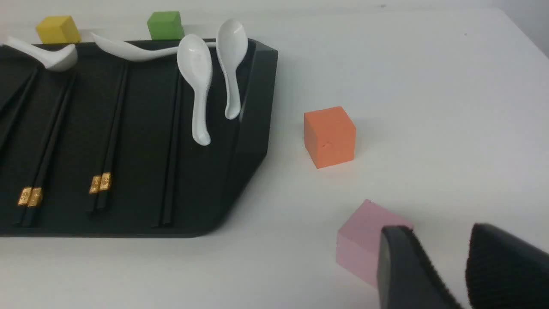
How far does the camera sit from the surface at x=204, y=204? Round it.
31 centimeters
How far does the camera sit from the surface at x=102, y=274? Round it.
28 centimeters
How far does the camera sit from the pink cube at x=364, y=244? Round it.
24 centimeters
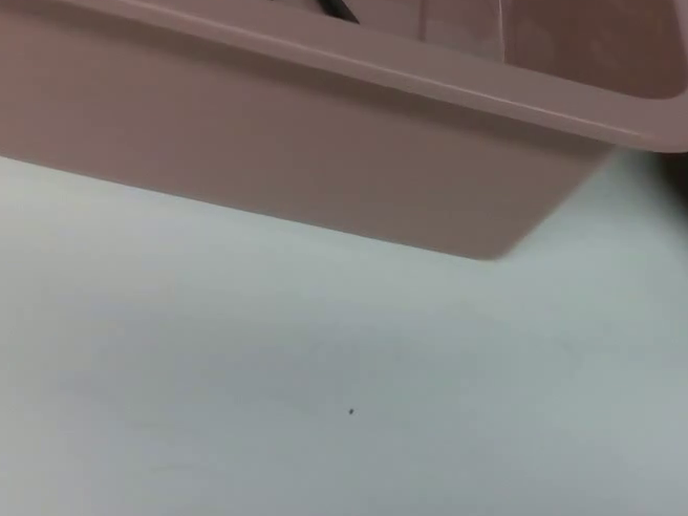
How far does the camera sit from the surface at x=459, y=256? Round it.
29 centimeters
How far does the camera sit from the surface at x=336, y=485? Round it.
23 centimeters
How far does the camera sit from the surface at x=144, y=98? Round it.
24 centimeters
